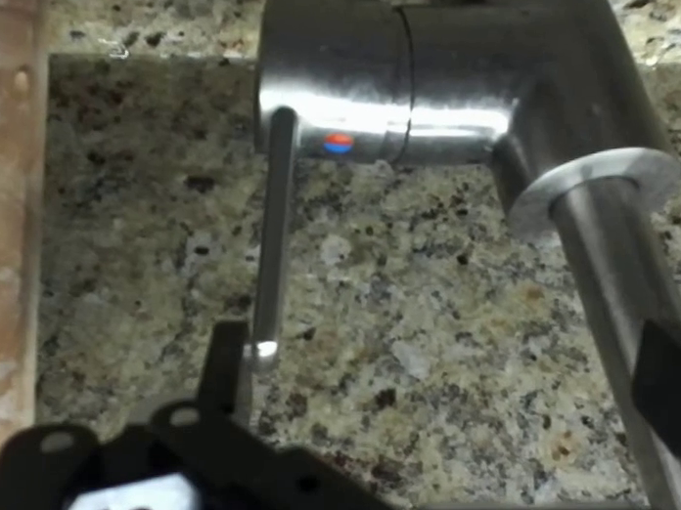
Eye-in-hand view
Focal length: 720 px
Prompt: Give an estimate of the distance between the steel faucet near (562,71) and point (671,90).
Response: About 0.133 m

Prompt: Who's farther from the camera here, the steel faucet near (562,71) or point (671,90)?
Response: Point (671,90)

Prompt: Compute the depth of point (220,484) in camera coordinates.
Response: About 0.094 m

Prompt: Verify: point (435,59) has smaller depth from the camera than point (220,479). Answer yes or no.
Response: No

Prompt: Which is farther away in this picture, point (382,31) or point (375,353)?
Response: Point (375,353)

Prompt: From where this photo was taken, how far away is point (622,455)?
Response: About 0.225 m

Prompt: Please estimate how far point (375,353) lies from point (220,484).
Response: About 0.138 m

